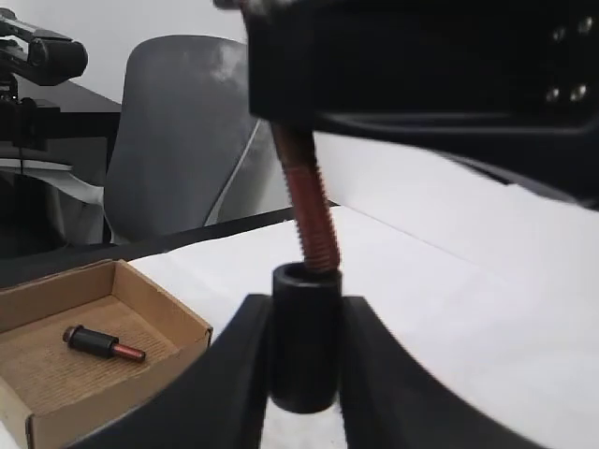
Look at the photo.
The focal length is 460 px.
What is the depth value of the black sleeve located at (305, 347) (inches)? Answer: 4.2 inches
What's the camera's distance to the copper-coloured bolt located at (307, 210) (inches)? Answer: 4.2 inches
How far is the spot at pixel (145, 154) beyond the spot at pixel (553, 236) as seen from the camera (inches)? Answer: 18.0 inches
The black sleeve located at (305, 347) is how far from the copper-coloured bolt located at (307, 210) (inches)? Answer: 1.2 inches
